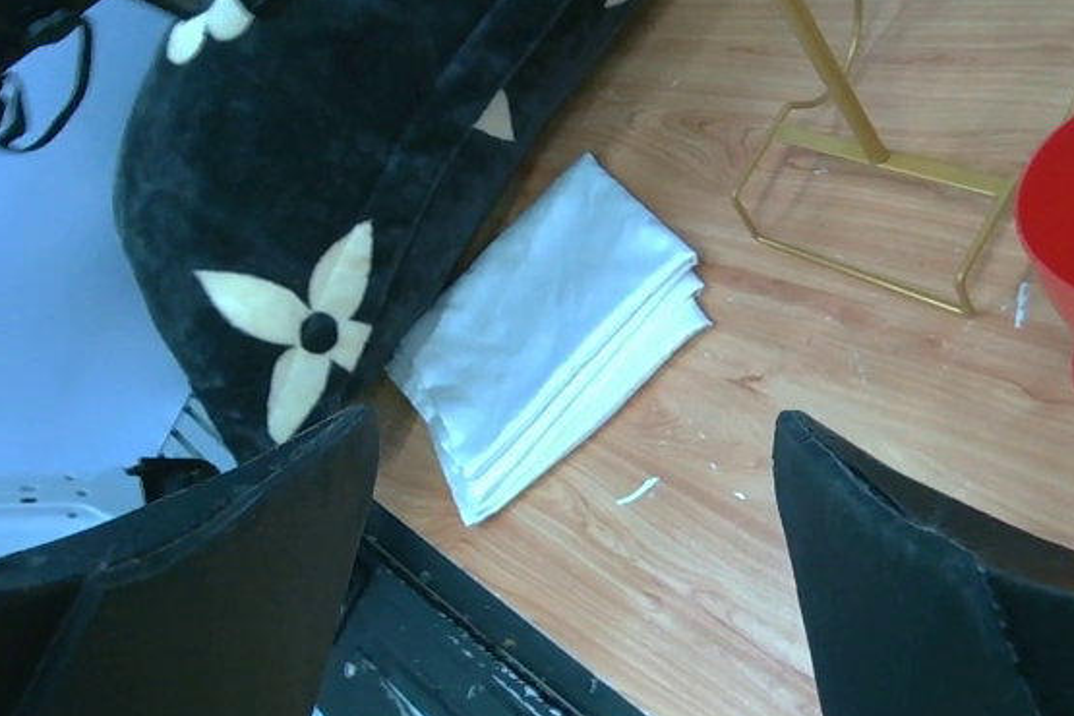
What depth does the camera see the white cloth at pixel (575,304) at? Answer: Around 56cm
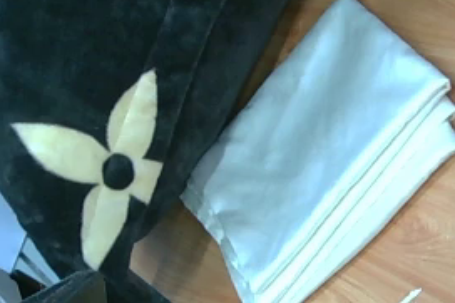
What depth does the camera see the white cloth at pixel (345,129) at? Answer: Around 52cm
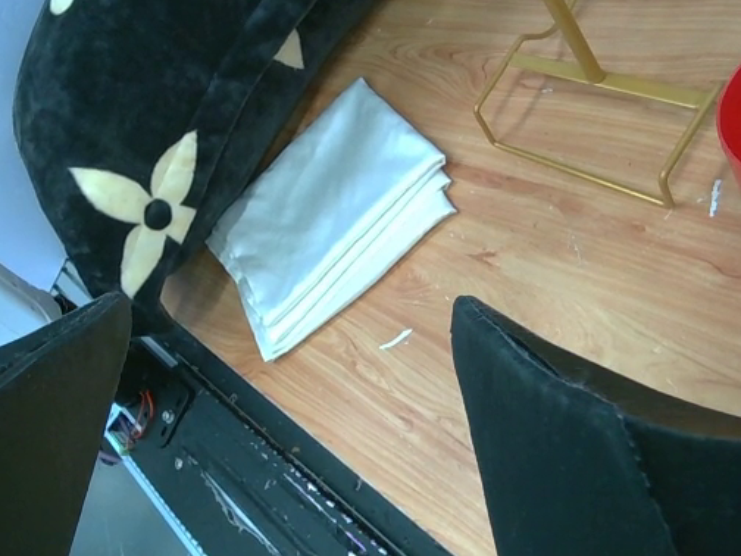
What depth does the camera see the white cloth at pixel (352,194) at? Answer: Around 55cm
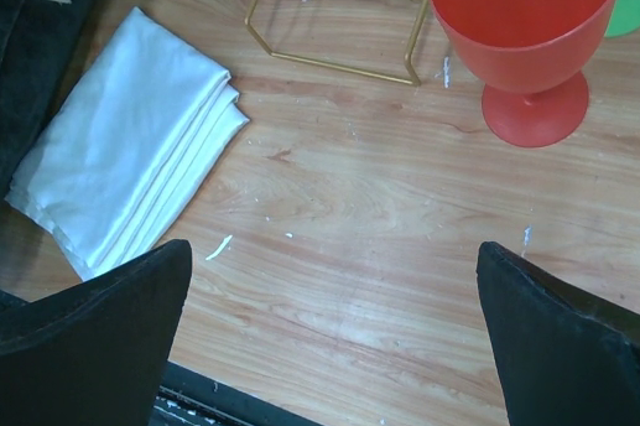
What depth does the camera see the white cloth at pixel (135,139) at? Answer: Around 47cm
